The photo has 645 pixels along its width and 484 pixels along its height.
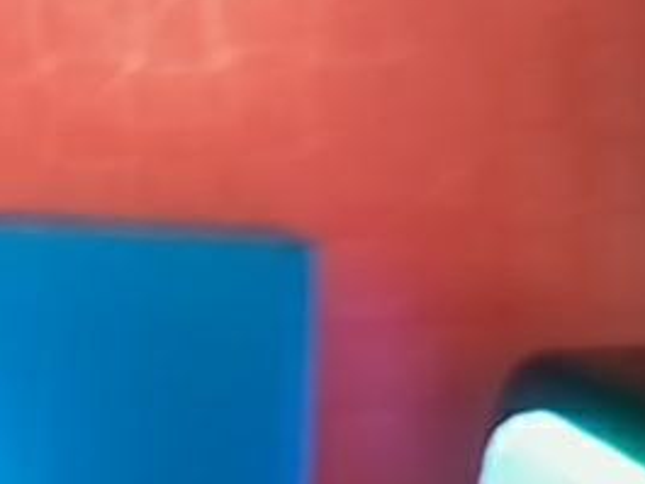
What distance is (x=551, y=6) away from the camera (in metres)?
0.095

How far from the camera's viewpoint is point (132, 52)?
0.089 meters

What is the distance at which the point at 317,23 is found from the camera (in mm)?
91

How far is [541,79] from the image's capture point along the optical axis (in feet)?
0.311

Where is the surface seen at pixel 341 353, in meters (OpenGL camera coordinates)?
(0.002, -0.012, -0.091)

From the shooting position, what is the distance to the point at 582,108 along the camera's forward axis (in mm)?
96

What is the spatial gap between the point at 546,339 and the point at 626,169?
0.022 meters

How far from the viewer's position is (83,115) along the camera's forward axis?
0.088 m

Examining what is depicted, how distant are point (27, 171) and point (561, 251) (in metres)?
0.060

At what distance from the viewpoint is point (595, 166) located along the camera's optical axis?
95 millimetres

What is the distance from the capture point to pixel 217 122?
0.091 meters

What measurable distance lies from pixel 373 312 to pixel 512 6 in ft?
0.127

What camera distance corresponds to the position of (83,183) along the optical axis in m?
0.089

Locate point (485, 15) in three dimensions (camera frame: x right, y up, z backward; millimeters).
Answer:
(19, 26, -94)

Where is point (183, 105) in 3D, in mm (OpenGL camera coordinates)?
(-15, 15, -90)
